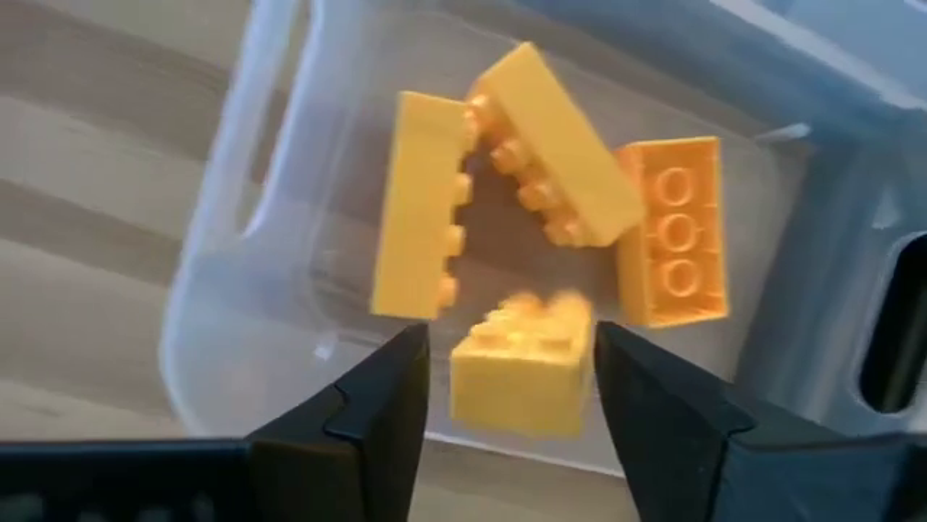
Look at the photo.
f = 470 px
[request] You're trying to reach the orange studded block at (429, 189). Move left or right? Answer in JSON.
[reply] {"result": "left"}
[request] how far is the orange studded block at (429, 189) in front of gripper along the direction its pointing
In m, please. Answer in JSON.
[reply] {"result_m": 0.04}
